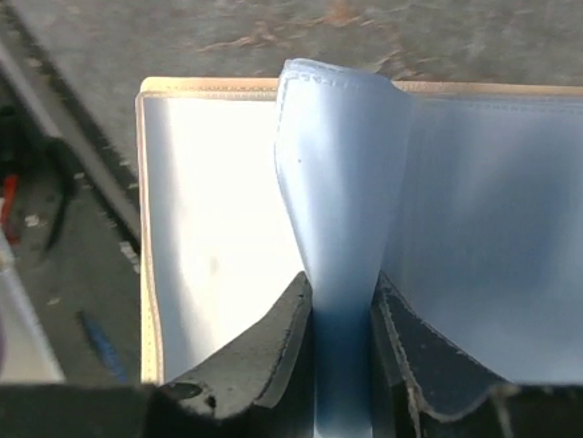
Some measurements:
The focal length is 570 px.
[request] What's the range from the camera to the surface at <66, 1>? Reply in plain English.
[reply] 40.4 centimetres or so.
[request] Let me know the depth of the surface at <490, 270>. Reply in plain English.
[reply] 13.7 centimetres from the camera.
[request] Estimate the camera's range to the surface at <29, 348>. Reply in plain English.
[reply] Maybe 42.9 centimetres.
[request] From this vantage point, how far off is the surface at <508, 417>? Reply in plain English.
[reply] Approximately 3.2 centimetres.
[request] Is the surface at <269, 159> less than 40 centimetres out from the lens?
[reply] yes
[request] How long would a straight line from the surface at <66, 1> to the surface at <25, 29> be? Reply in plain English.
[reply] Approximately 7.2 centimetres.
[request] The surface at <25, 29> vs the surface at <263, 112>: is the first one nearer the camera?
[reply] no
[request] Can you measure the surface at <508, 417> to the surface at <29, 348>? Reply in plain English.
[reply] ~45.1 centimetres
